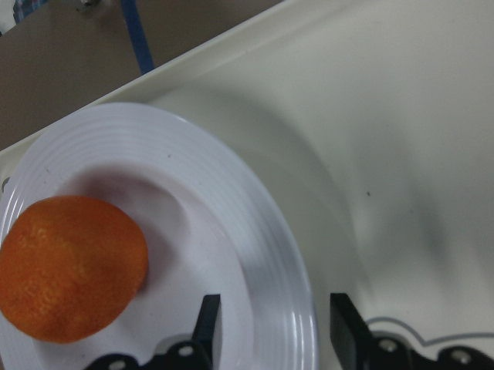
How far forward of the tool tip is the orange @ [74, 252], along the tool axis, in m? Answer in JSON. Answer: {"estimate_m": 0.012}
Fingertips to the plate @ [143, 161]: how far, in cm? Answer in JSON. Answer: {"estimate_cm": 10.1}
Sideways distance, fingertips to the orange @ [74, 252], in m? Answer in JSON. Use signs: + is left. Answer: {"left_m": 0.095}
